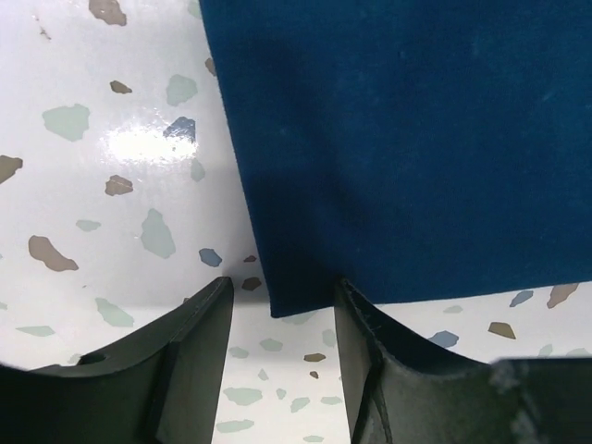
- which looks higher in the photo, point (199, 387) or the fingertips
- The fingertips
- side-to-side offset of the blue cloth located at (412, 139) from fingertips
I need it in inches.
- 2 inches right
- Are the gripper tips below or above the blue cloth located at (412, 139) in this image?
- Below
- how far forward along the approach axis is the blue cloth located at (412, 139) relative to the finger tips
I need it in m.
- Approximately 0.02 meters
